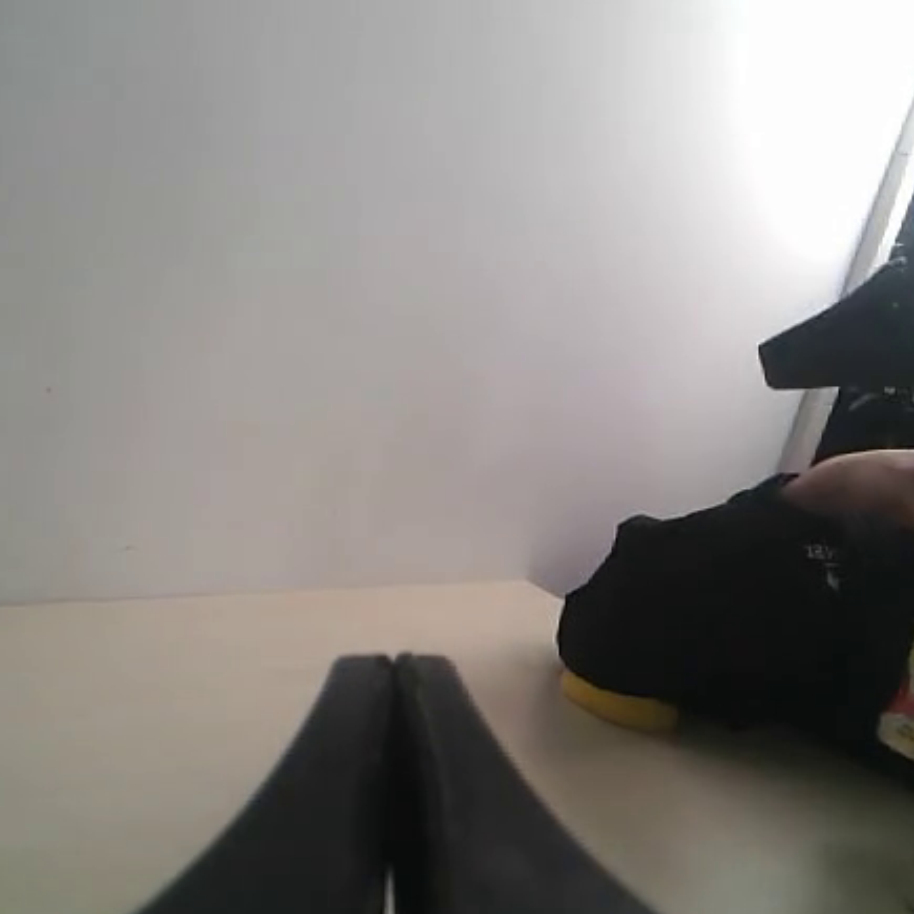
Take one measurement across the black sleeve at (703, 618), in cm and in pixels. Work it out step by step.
Real size ≈ 15.5 cm
Edges: (698, 713), (709, 509)
Size in pixels = √((709 − 698)² + (713 − 509)²) = 204 px
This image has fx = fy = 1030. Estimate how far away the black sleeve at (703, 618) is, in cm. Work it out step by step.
Distance from the camera = focal length × real size ÷ size in pixels = 1030 × 15.5 ÷ 204 = 78.3 cm
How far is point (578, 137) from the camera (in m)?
0.95
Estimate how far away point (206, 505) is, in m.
0.85
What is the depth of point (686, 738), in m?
0.82
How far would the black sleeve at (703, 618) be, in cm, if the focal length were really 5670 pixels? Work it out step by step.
Distance from the camera = focal length × real size ÷ size in pixels = 5670 × 15.5 ÷ 204 = 430.8 cm
